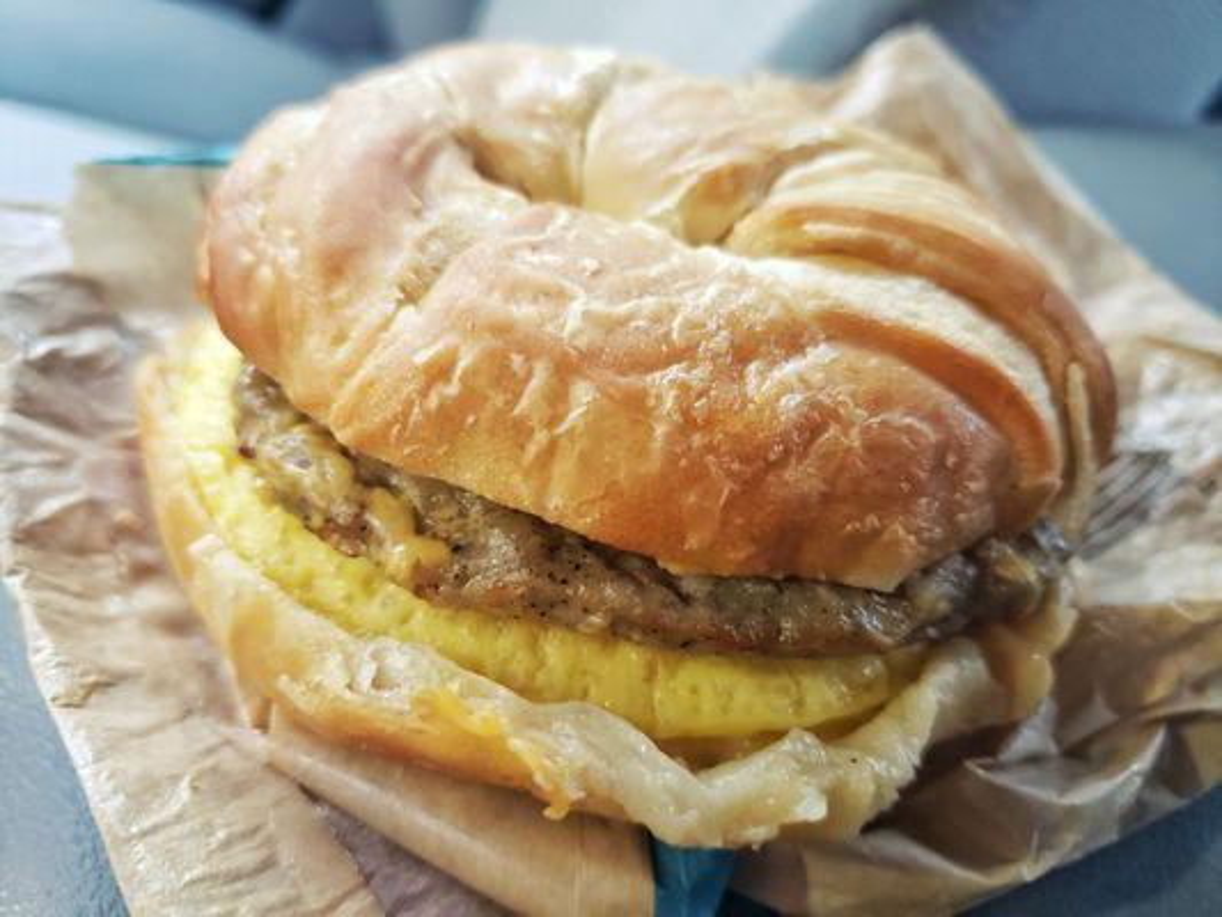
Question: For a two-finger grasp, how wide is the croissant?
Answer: 11.1 cm

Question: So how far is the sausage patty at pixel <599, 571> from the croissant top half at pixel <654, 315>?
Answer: 3.1 cm

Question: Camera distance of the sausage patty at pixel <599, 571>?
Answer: 20.3 cm

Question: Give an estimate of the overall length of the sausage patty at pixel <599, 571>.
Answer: 9.2 cm

